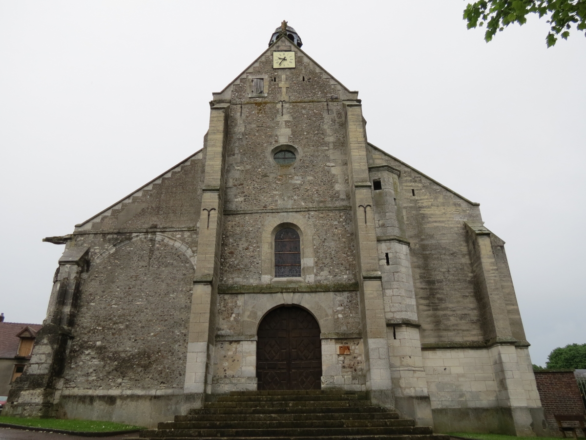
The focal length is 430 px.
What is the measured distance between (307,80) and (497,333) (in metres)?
11.8

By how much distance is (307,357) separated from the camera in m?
13.2

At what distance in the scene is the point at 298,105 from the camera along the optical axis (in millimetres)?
17281

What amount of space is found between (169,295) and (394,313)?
7454 millimetres

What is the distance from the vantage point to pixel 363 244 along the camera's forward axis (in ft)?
44.2

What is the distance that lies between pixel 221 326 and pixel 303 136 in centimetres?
775

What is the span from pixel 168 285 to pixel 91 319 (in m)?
2.78

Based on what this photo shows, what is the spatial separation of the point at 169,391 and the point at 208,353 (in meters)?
2.24

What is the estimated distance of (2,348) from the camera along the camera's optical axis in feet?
95.6

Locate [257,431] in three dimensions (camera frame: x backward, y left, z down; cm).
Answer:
(-973, 80, 480)

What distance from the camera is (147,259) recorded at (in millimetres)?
15312

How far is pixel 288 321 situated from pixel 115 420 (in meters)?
5.99

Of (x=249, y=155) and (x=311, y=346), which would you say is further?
(x=249, y=155)

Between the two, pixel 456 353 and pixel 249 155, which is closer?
pixel 456 353

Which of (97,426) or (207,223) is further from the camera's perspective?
(207,223)

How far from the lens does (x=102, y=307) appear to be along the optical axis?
1462 cm

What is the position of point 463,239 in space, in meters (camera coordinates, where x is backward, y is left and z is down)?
(-15.51, -6.16, 0.70)

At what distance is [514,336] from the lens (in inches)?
550

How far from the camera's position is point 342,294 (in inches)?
538

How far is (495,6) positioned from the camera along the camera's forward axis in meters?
6.10

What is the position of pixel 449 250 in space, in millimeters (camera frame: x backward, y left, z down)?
(-15359, -5581, 1074)
